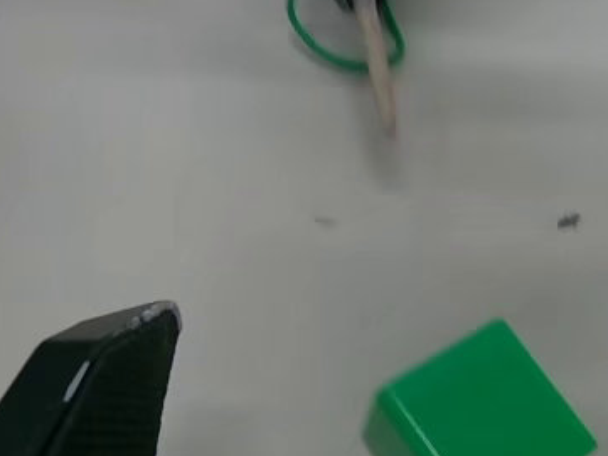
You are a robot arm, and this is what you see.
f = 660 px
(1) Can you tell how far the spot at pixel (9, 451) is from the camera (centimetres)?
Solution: 6.1 centimetres
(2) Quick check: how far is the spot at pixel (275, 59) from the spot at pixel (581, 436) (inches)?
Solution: 5.2 inches
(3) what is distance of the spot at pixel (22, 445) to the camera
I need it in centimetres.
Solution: 6.2 centimetres
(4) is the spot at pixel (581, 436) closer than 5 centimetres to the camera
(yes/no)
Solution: no
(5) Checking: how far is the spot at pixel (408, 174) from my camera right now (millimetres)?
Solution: 172 millimetres
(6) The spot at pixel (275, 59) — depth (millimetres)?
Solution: 194 millimetres
